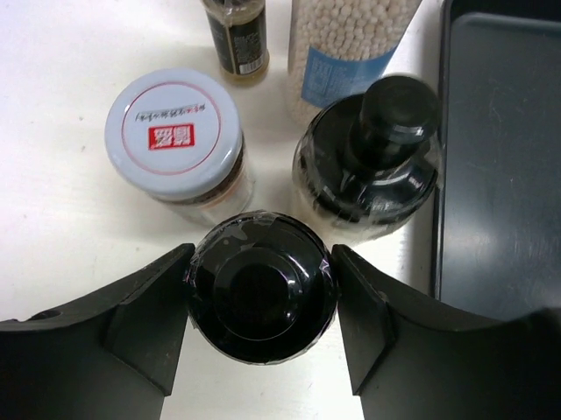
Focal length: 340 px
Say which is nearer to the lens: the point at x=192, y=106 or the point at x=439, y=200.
Looks like the point at x=192, y=106.
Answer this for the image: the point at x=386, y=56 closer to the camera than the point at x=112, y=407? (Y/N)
N
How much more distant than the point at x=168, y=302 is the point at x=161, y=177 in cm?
The point at x=161, y=177 is farther by 3.3 cm.
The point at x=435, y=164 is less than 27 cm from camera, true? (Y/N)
Y
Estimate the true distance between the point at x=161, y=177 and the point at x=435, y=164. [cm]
~11.4 cm
